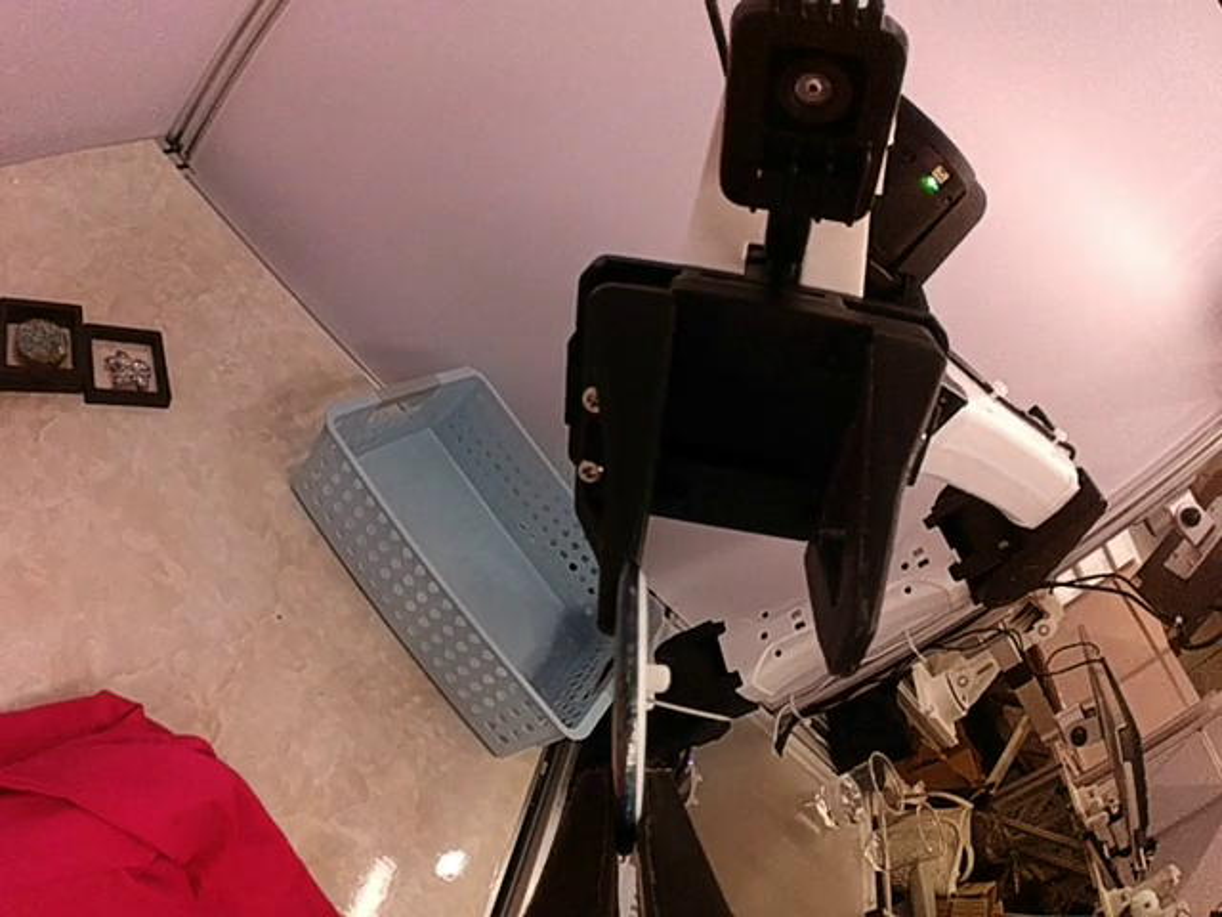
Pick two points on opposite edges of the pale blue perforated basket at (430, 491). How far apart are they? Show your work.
Actual span ≈ 29.2 cm
Edges: (361, 400), (599, 717)
Span in pixels = √((599 - 361)² + (717 - 400)²) = 396 px
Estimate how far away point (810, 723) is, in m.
0.868
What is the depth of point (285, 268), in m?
0.676
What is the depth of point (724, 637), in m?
0.513
